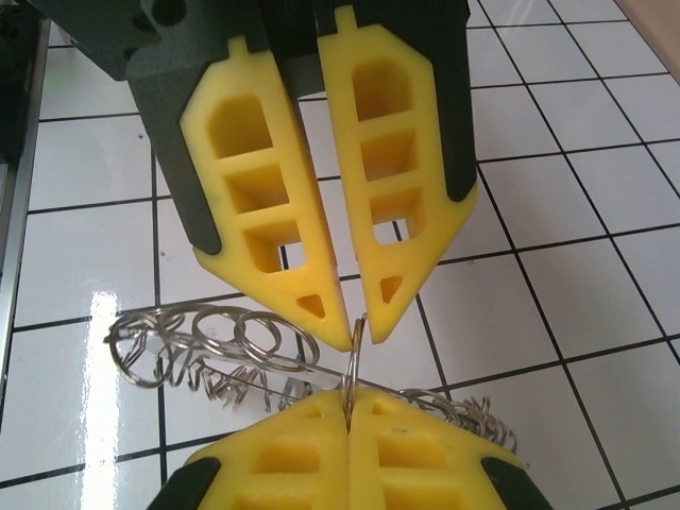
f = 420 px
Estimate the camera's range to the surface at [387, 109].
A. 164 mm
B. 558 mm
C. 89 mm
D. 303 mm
C
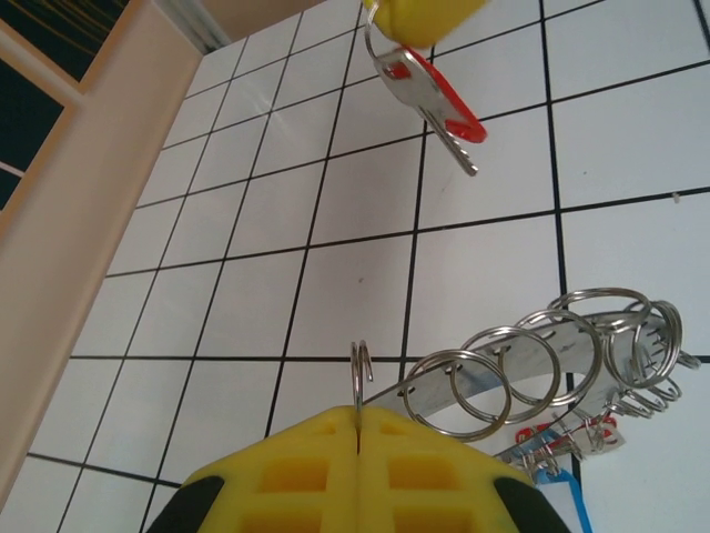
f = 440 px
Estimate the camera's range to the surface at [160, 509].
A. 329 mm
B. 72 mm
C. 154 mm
A
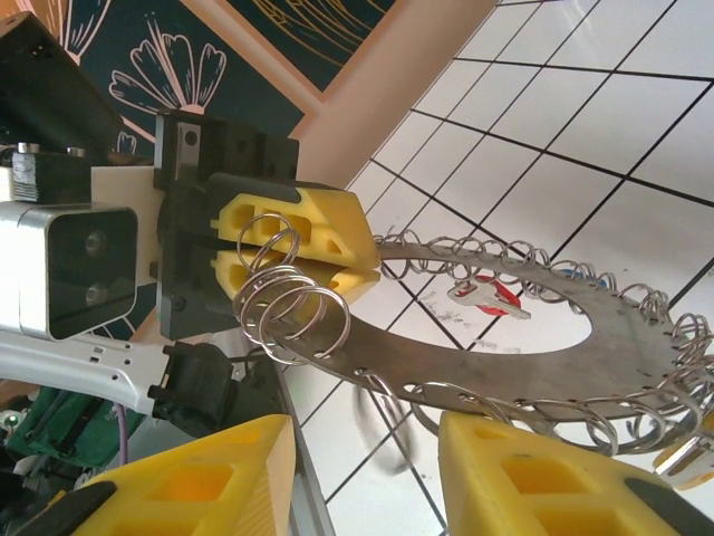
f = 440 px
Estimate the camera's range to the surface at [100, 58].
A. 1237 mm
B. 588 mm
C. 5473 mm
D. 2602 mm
B
